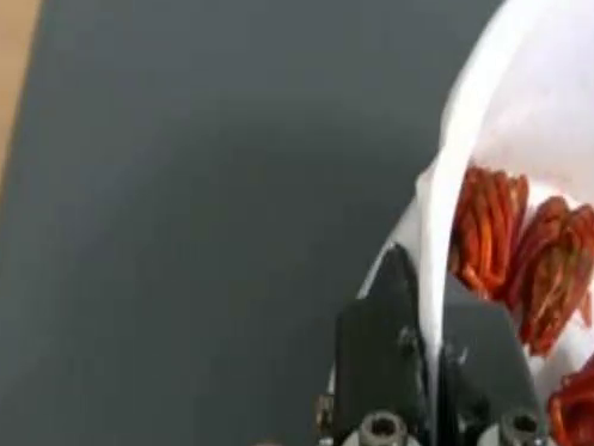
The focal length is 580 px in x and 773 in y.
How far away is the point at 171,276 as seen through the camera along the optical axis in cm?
22.1

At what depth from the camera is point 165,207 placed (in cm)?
23.2

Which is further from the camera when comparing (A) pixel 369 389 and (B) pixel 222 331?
(B) pixel 222 331

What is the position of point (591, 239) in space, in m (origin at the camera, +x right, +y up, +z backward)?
(0.110, -0.004, -0.205)

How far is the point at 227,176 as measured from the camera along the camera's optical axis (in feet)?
0.807

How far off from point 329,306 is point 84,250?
0.093 meters

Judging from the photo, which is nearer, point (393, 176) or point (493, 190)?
point (493, 190)

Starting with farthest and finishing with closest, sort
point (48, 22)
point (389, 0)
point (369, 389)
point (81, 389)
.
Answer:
point (389, 0)
point (48, 22)
point (81, 389)
point (369, 389)

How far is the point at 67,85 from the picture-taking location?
0.788 ft

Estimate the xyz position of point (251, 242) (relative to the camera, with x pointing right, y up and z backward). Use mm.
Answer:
(-17, -6, -237)

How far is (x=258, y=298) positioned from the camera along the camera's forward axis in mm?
229

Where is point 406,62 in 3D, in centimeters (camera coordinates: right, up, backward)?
(5.8, 6.3, -30.5)

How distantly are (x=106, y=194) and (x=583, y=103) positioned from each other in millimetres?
174

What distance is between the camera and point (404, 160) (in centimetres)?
27.8

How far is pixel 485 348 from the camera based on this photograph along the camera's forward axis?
0.111 meters

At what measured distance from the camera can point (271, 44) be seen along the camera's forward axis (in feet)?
0.923

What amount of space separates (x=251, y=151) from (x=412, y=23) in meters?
0.120

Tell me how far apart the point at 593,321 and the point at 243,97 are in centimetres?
16.4

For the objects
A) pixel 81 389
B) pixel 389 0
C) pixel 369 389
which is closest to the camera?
pixel 369 389

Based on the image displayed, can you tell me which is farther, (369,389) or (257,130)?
(257,130)

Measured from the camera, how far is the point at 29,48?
0.797 ft

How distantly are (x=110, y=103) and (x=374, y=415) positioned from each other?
0.593 ft
